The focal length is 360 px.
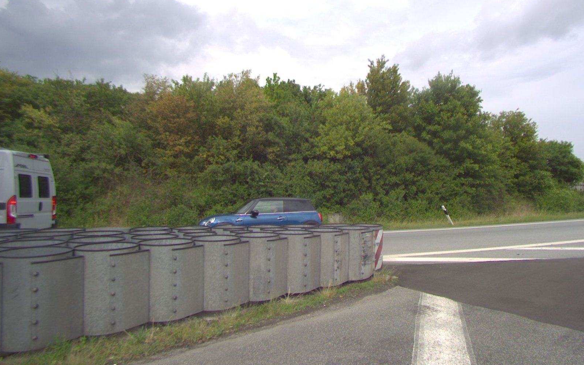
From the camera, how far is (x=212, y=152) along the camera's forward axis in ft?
63.3

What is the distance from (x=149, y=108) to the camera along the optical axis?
20040mm

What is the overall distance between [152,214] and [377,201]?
11411mm

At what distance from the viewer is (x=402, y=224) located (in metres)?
16.5

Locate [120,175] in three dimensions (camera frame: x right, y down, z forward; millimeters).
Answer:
(-9204, -355, 20067)

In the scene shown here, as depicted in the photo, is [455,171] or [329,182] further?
[455,171]

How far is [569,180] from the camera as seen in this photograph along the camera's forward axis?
30474 mm

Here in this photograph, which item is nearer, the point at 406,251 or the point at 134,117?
the point at 406,251

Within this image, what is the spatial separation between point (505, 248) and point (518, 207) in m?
19.4

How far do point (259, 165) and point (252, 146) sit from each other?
13.0 feet

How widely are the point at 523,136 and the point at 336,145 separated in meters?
18.0

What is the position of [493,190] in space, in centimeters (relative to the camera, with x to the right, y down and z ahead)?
(1382, 52, 2440)

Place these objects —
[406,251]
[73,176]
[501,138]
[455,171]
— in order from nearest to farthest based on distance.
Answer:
[406,251] < [73,176] < [455,171] < [501,138]

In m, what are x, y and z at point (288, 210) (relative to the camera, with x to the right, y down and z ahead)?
(-0.10, 0.79, 10.61)

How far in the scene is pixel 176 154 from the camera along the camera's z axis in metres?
20.8

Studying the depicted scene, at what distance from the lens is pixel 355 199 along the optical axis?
19485mm

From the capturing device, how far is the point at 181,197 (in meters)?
17.7

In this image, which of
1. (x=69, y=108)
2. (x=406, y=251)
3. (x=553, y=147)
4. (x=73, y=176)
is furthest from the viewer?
(x=553, y=147)

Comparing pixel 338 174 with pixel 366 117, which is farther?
pixel 366 117

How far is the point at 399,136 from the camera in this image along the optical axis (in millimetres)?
22467

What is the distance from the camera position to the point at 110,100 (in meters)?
21.6

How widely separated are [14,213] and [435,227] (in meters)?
14.6

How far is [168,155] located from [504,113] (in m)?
26.4
